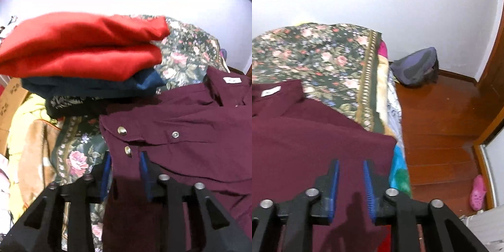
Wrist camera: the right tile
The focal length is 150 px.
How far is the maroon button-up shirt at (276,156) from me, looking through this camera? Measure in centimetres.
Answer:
I'd say 18.2 centimetres.
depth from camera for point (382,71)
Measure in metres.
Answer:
That's 0.605 metres.
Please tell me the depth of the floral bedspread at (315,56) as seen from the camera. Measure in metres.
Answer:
Estimated at 0.538 metres.
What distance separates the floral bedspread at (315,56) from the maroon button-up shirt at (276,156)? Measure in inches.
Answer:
~19.9 inches
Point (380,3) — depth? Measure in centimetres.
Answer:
I'd say 98.3 centimetres.
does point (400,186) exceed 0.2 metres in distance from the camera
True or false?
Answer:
true
